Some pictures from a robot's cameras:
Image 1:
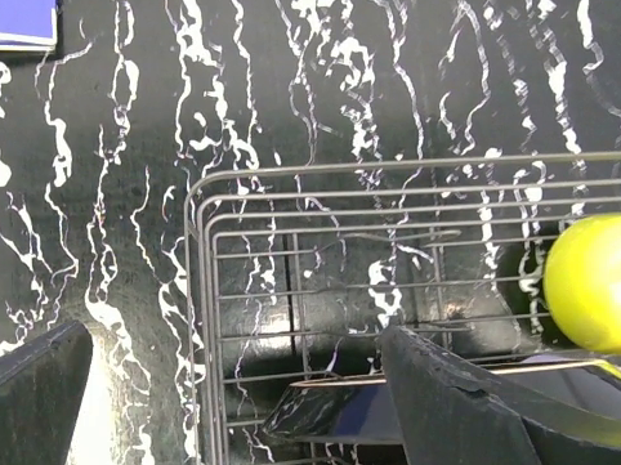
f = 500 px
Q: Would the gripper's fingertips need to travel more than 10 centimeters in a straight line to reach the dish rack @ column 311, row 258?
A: Yes.
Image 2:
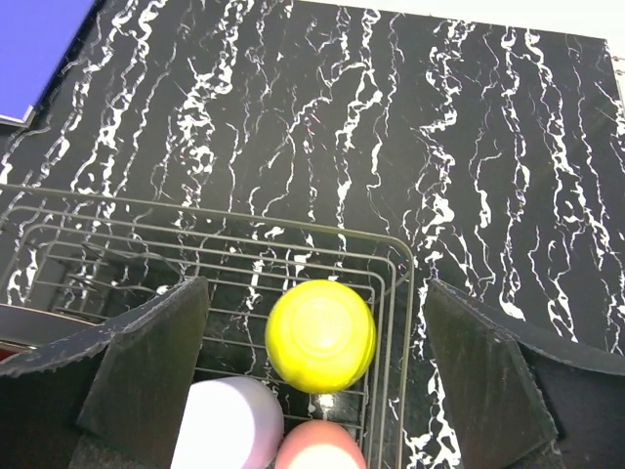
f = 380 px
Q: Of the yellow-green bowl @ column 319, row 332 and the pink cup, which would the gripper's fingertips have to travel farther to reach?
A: The yellow-green bowl.
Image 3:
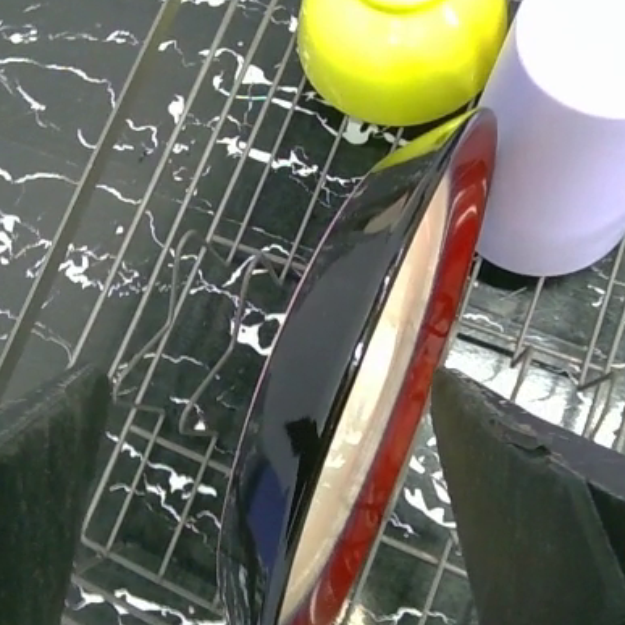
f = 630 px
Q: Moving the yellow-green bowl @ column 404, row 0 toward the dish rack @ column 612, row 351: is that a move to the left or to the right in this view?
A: Right.
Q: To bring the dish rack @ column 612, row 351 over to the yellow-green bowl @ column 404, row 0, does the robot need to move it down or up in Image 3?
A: Up.
